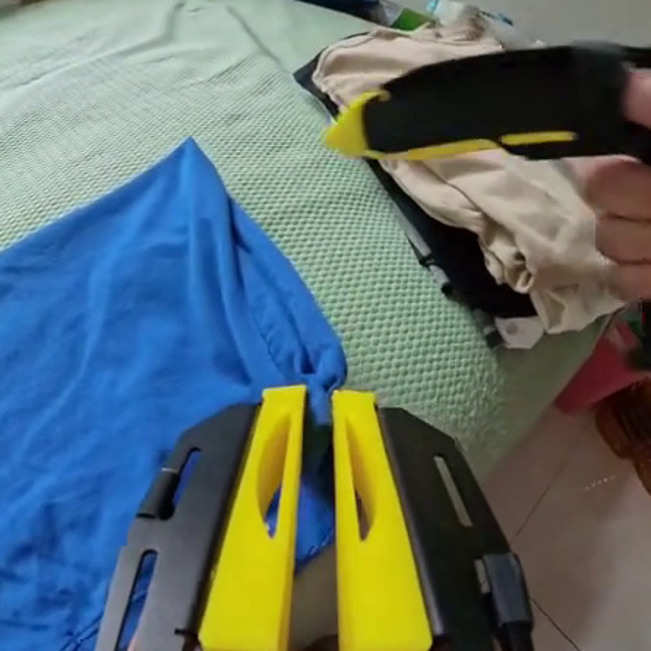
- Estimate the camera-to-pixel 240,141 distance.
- Approximately 467 millimeters.
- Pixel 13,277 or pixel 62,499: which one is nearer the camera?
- Pixel 62,499.
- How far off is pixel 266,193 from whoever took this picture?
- Approximately 416 millimeters.
